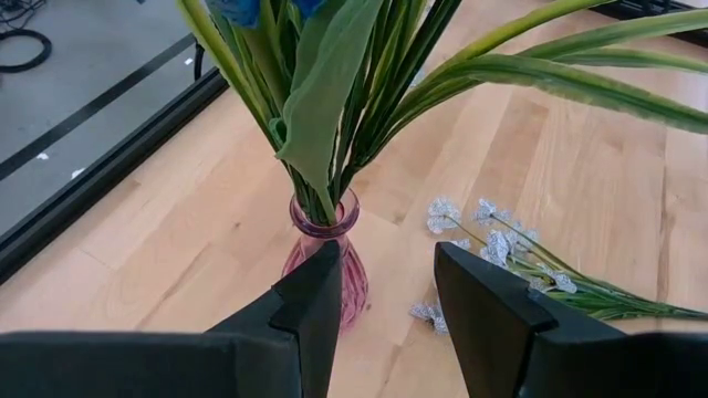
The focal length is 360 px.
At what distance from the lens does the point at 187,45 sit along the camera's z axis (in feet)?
5.835

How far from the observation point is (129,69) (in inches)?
65.15

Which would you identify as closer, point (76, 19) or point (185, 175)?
point (185, 175)

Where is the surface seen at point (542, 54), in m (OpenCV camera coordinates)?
(0.055, -0.044, 0.105)

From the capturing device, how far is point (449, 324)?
0.310 feet

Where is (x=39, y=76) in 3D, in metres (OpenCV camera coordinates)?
(-1.419, -0.561, 1.587)

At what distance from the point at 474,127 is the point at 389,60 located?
338mm

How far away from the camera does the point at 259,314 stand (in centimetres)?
6.5

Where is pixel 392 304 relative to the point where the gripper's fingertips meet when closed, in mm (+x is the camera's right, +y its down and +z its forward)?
(19, 67, 191)

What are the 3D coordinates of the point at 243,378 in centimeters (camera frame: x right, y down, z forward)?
(-1.2, 1.9, 3.9)

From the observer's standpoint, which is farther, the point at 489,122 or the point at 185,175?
the point at 489,122

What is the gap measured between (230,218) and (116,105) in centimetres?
156.6

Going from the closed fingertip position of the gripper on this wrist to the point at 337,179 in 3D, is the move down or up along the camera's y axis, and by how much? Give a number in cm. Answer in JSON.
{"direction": "up", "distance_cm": 2.9}

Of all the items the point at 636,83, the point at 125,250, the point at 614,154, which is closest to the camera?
the point at 125,250

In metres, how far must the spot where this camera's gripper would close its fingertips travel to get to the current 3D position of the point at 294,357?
0.056

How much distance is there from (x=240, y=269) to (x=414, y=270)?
0.151 m

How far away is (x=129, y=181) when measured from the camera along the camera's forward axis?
1.128ft

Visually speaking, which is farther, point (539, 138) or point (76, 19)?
point (76, 19)

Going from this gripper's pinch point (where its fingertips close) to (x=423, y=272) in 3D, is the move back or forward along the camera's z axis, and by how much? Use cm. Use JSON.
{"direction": "forward", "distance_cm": 20.8}

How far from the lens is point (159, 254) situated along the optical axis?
0.307m

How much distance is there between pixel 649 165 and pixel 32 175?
1795 millimetres

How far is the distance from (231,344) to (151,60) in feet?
6.717

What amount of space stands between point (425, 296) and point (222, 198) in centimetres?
20.8

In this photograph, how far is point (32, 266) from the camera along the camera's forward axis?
0.962 feet

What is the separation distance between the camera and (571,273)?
32.7cm

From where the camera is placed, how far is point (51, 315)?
274 mm

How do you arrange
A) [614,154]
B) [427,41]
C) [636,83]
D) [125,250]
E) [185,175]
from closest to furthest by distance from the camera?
1. [427,41]
2. [125,250]
3. [185,175]
4. [614,154]
5. [636,83]
